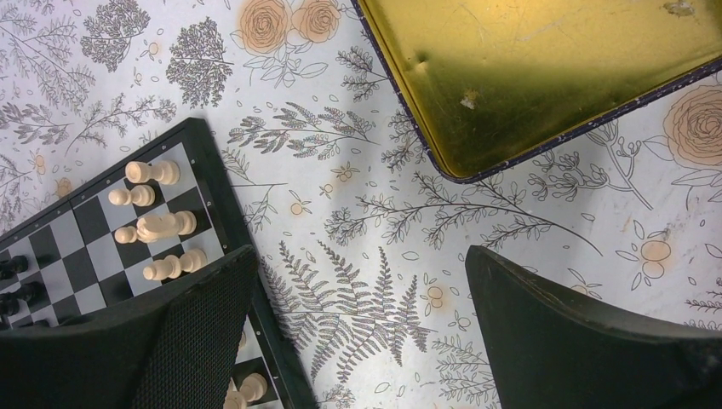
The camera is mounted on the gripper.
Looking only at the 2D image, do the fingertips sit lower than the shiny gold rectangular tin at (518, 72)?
yes
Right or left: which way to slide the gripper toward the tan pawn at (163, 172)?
left
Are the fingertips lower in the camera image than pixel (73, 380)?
no
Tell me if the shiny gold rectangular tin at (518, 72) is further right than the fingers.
yes
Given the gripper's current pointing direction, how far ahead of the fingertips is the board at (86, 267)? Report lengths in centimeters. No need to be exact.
7 cm
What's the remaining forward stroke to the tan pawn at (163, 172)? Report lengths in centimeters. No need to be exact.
10 cm
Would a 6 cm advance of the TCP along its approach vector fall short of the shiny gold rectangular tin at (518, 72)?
yes
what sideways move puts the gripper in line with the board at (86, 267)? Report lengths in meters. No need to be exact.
0.23 m left
